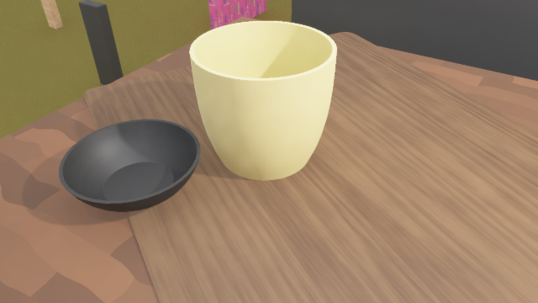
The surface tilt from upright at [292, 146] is 10°.
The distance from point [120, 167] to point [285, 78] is 189 millimeters.
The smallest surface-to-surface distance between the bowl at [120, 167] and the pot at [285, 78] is 10 millimeters.
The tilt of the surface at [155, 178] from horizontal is 0°.
